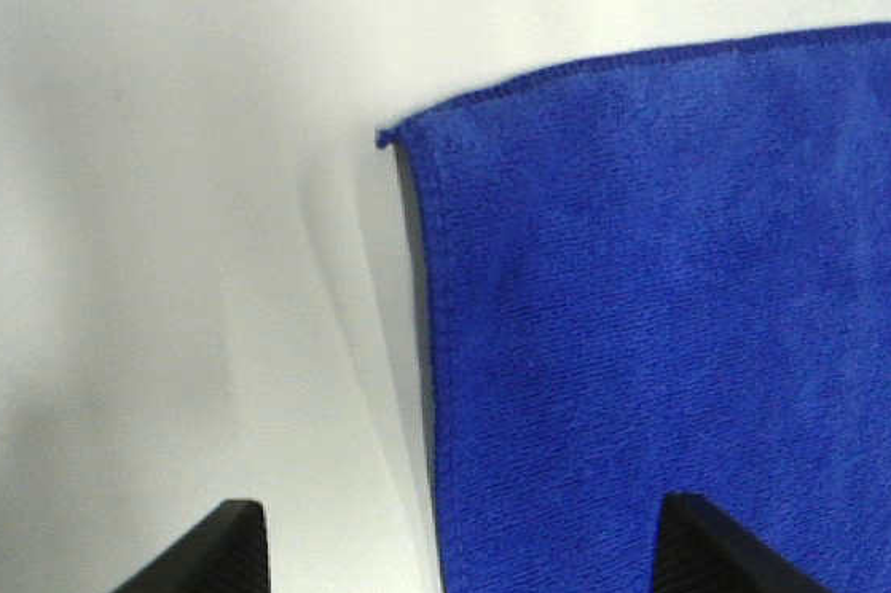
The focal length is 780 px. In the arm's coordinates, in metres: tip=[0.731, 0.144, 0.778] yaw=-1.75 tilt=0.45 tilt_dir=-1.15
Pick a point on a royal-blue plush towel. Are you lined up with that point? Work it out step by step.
Royal-blue plush towel: pixel (702, 247)
Where the gripper would land: (367, 469)
Offset right in the picture ≈ 0.087 m
Offset up in the picture ≈ 0.049 m
Picture right, in the arm's axes = (cos(yaw), sin(yaw)) = (cos(-1.75), sin(-1.75)) = (-0.178, -0.984)
Picture up, in the arm's axes = (-sin(yaw), cos(yaw)) = (0.984, -0.178)
Move = offset right · picture right + offset up · picture up = 0.087 · (-0.178, -0.984) + 0.049 · (0.984, -0.178) = (0.033, -0.094) m
Target = tip + move = (0.731, 0.144) + (0.033, -0.094) = (0.764, 0.050) m
Distance to move = √(0.033² + (-0.094)²) = 0.100 m
Lined up (within 0.02 m)? 0.100 ≥ 0.02, so no
